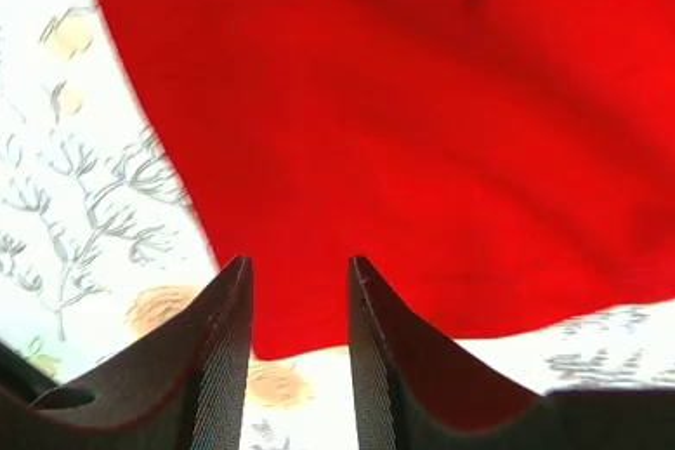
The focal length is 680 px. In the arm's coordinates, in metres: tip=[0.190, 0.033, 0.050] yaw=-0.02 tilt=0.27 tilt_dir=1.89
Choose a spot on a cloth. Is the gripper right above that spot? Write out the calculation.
Cloth: pixel (498, 26)
Spot straight below the gripper: (315, 157)
Offset right in the picture ≈ 0.043 m
Offset up in the picture ≈ 0.040 m
Picture right, in the arm's axes = (cos(yaw), sin(yaw)) = (cos(-0.02), sin(-0.02)) = (1.000, -0.020)
Picture up, in the arm's axes = (-sin(yaw), cos(yaw)) = (0.020, 1.000)
Move = offset right · picture right + offset up · picture up = 0.043 · (1.000, -0.020) + 0.040 · (0.020, 1.000) = (0.044, 0.039) m
Goal = tip + move = (0.190, 0.033) + (0.044, 0.039) = (0.234, 0.072) m
Length of the move = √(0.044² + 0.039²) = 0.059 m
Lined up (within 0.02 m)? 0.059 ≥ 0.02, so no
